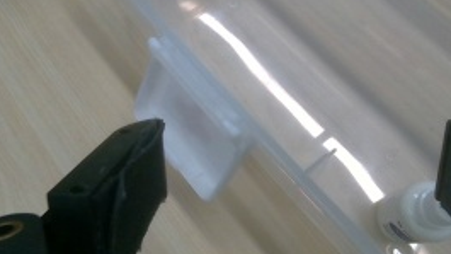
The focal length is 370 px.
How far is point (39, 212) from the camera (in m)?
0.238
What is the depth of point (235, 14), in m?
0.287
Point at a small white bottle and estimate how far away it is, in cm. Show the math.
Pixel: (414, 220)
Edges: (403, 192), (424, 240)
Size in the image = sqrt((424 - 403)^2 + (240 - 192)^2) = 52 px
Actual size ≈ 2.5 cm
Depth = focal length * actual size / size in the image = 370 * 2.5 / 52 = 17.8 cm
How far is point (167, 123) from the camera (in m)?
0.201
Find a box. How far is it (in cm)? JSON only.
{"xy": [358, 24], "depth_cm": 28.3}
